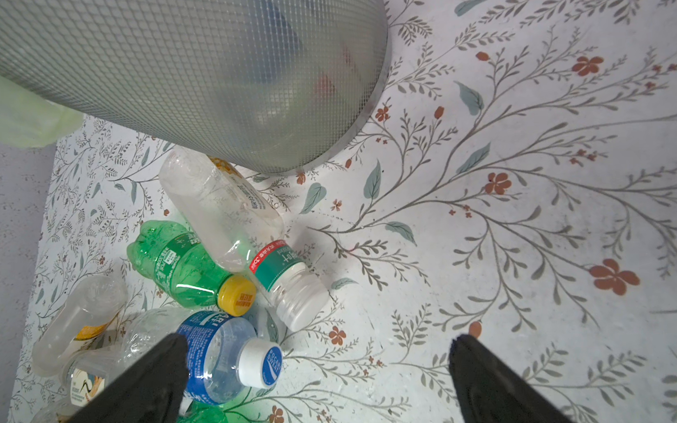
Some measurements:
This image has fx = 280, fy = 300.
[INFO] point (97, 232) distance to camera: 44 cm
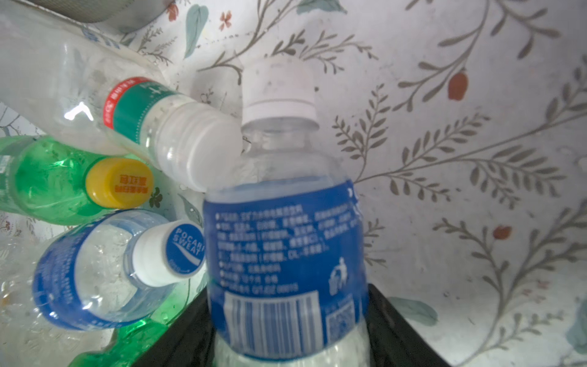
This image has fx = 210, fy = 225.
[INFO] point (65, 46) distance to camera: 11 cm
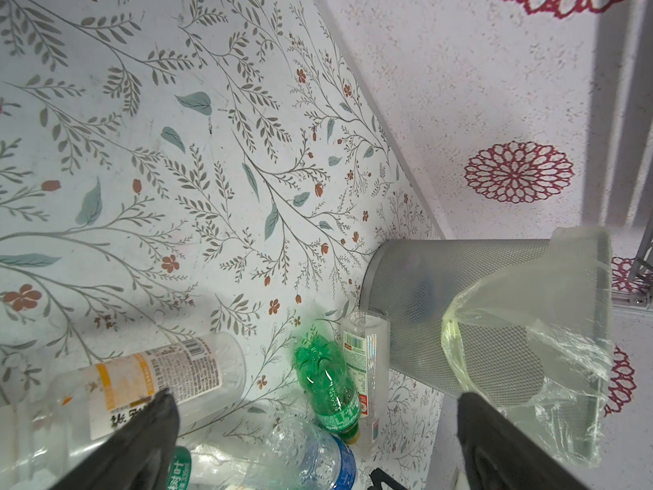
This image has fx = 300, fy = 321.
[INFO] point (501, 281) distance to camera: 33 cm
